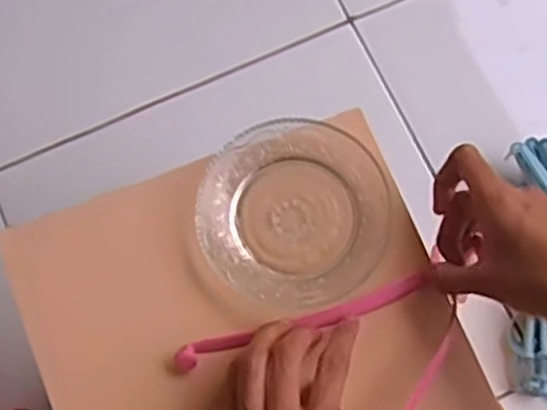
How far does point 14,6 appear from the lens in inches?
40.95

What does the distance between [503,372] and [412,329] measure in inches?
10.20

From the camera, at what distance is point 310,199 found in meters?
0.453

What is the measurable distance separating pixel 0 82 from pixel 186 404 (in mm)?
768

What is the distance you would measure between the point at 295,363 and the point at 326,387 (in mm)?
20

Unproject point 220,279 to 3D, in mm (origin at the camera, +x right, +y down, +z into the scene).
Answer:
(-30, 44, 432)

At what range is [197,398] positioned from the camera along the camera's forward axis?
0.426m

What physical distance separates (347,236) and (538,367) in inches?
11.43

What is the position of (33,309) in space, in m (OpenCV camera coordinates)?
(-0.143, 0.063, 0.444)

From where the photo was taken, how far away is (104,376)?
43.4cm

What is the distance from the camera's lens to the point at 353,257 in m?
0.438

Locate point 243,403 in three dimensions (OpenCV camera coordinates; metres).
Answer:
(-0.015, 0.104, 0.384)

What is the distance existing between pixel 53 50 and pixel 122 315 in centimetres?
74.0

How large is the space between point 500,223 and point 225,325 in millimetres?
168

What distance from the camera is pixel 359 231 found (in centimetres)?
44.3

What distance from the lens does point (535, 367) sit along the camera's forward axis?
63.2 cm

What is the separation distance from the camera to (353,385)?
426 millimetres

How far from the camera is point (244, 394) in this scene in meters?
0.385
